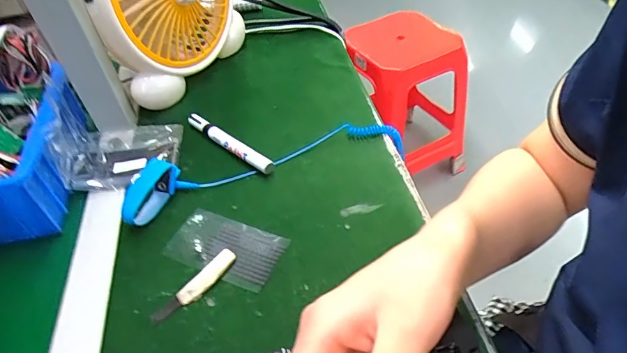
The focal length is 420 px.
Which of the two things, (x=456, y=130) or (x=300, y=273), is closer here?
(x=300, y=273)

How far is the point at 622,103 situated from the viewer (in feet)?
0.848

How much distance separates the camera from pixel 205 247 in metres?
0.392

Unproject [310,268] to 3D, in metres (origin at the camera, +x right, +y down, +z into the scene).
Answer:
(-0.003, 0.081, 0.370)

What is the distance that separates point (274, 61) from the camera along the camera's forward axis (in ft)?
2.013

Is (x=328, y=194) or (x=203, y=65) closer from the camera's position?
(x=328, y=194)

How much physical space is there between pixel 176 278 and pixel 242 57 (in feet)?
1.216

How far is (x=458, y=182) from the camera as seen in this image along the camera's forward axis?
146.9 cm

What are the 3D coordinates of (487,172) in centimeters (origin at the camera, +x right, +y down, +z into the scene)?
(15.6, -0.3, 37.9)

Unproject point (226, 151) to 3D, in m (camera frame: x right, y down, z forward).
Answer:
(-0.100, -0.028, 0.481)

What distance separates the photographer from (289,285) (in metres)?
0.359

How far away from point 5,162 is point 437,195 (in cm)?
123.5

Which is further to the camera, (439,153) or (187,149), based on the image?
(439,153)

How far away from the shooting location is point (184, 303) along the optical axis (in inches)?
13.93

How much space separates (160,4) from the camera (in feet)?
1.625

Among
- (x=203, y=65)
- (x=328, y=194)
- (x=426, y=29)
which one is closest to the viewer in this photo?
(x=328, y=194)

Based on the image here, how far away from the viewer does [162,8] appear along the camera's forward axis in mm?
499

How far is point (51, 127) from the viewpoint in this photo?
0.407 m

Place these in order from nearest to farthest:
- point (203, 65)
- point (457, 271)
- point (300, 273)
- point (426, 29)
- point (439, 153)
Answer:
point (457, 271) < point (300, 273) < point (203, 65) < point (426, 29) < point (439, 153)

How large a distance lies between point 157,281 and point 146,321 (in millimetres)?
38

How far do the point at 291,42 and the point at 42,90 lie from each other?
1.155ft

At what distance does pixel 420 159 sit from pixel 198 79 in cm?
88.0

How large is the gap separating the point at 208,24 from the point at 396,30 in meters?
0.748
